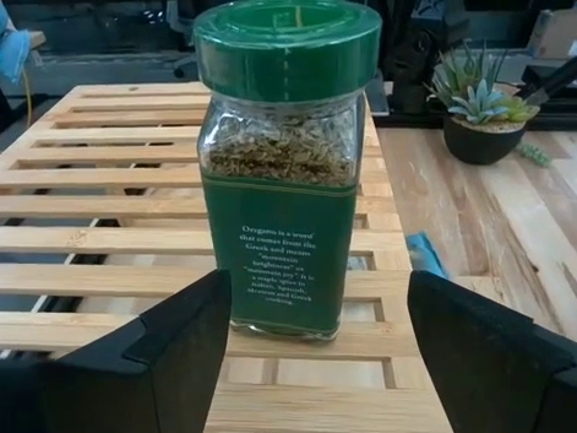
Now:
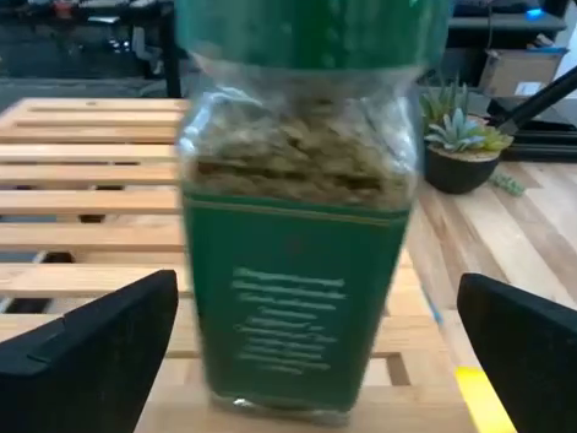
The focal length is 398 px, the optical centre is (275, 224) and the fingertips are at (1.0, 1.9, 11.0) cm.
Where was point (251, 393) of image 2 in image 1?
[258, 320]
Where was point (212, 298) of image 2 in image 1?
[225, 249]
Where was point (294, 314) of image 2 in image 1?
[282, 259]
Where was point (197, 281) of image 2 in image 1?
[215, 238]
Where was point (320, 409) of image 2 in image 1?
[308, 333]
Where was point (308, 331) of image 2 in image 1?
[293, 272]
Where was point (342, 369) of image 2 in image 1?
[320, 301]
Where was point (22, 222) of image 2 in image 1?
[81, 195]
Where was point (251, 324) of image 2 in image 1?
[253, 266]
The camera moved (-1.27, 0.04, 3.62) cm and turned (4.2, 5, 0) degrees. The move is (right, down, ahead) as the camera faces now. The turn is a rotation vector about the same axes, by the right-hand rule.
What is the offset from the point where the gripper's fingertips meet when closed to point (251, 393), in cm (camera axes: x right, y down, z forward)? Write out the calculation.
Match in image 1: (258, 320)
Lens distortion: small
Corrected for the turn = (258, 320) rotated by (-4.2, -5, 0) degrees = (222, 352)
Disparity in y = 352 - 393 = -41 px
Pixels from centre = 352 - 224 = 128 px
Depth = (focal length * move down - pixels from centre * move ahead) / disparity = (398 * 0.04 - 128 * 3.62) / (-41) = (15.92 - 463.36) / (-41) = -447.44 / (-41) = 10.9 cm
Right of the camera = (x - centre x) * depth / focal length = (251 - 275) * 10.9 / 398 = -0.7 cm
Down from the camera = (y - centre y) * depth / focal length = (393 - 224) * 10.9 / 398 = 4.6 cm
Offset = (right, down, depth) - fingertips = (-0.7, 4.6, 10.9) - (1.0, 1.9, 11.0) = (-1.7, 2.7, -0.1) cm
If I closed now, would that point be between the fingertips? no
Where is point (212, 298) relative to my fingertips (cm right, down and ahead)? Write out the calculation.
Match in image 1: (225, 249)
Lens distortion: small
Corrected for the turn = (225, 249) rotated by (-4.2, -5, 0) degrees = (189, 279)
Disparity in x = 189 - 212 = -23 px
Pixels from centre = 189 - 275 = -86 px
Depth = (focal length * move right - pixels from centre * move ahead) / disparity = (398 * (-1.27) - (-86) * 3.62) / (-23) = (-505.46 - (-311.32)) / (-23) = -194.14 / (-23) = 8.4 cm
Right of the camera = (x - centre x) * depth / focal length = (212 - 275) * 8.4 / 398 = -1.3 cm
Down from the camera = (y - centre y) * depth / focal length = (298 - 224) * 8.4 / 398 = 1.6 cm
Offset = (right, down, depth) - fingertips = (-1.3, 1.6, 8.4) - (1.0, 1.9, 11.0) = (-2.3, -0.3, -2.6) cm
If I closed now, would that point be between the fingertips? maybe
